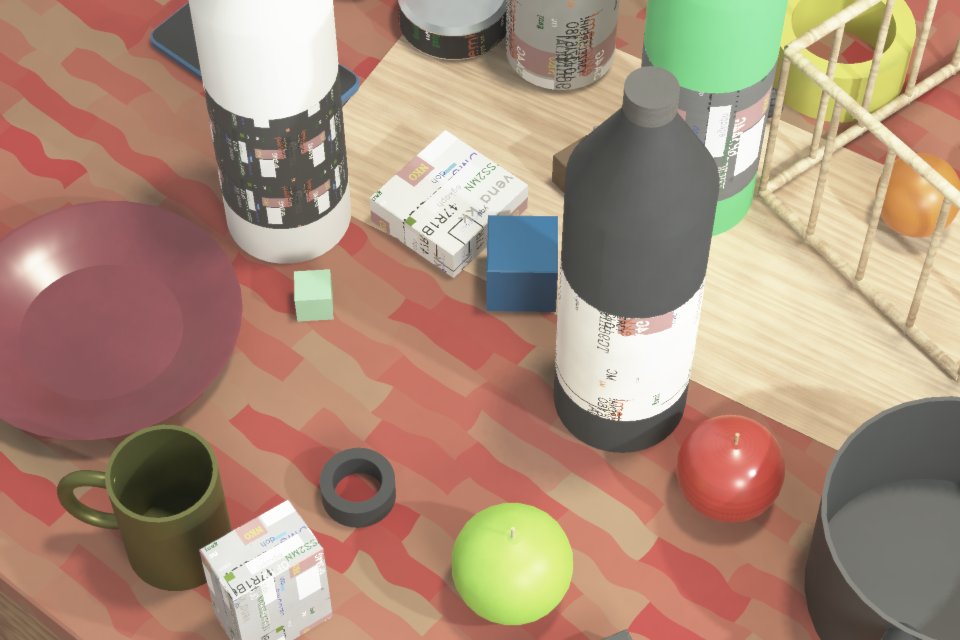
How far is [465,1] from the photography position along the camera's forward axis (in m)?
1.50

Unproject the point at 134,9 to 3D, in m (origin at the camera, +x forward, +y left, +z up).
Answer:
(1.540, 0.263, 0.237)

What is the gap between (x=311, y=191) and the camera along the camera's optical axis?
4.418 ft

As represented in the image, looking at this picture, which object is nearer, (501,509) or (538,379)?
(501,509)

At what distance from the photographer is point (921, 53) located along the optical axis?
56.60 inches

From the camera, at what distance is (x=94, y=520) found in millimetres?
1260

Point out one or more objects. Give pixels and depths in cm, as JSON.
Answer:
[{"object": "mug", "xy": [158, 489], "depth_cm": 127.9}, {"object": "cube", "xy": [313, 295], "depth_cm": 135.9}]

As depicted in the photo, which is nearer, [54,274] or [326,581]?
[326,581]

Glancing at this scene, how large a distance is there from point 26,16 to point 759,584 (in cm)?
70.8

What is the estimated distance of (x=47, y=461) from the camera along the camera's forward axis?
1.31m

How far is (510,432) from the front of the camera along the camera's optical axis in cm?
132.7

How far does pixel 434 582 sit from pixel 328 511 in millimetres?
83

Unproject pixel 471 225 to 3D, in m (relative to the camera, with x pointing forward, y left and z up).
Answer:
(1.387, 0.006, 0.065)

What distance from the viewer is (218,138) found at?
51.95 inches

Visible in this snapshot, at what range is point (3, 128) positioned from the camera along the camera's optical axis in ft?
4.83

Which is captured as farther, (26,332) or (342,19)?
(342,19)

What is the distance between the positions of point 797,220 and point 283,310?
0.36 m

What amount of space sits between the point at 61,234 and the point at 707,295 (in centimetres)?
44.8
